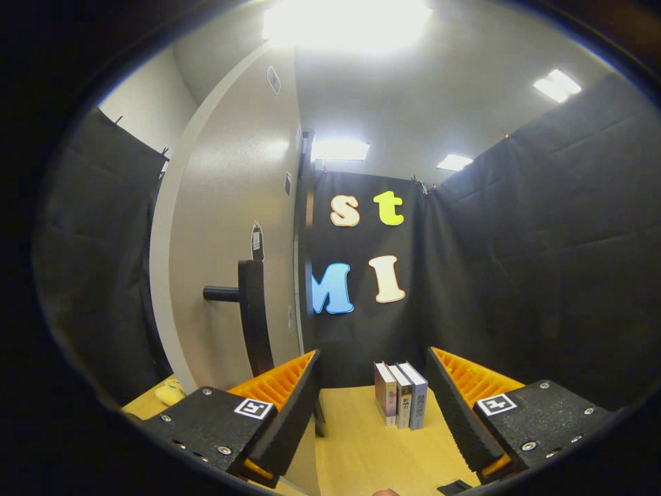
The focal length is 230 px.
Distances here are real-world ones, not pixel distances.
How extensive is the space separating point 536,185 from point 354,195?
105.0cm

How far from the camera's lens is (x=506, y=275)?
2.235ft

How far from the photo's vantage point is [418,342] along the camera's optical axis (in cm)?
106.6

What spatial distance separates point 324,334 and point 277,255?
0.877 meters

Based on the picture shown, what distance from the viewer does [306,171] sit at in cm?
46.4

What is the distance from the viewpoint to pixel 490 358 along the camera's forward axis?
658 mm

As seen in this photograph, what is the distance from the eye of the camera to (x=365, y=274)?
119.5cm

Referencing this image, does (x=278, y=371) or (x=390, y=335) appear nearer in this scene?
(x=278, y=371)

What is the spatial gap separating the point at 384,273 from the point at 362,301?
0.731 feet

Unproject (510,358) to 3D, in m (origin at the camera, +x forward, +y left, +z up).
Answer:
(0.556, -0.697, -0.517)

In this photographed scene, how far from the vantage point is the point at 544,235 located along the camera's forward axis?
49.6cm

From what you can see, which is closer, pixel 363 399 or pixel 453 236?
pixel 363 399

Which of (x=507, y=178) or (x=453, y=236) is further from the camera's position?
(x=453, y=236)

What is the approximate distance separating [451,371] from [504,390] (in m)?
0.038

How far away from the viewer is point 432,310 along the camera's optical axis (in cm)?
105.2

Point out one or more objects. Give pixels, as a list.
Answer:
- cabinet door [233,227]
- tabletop [371,448]

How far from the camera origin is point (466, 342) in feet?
2.717

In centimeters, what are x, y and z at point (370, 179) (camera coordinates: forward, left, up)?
(145.4, -26.1, 54.4)
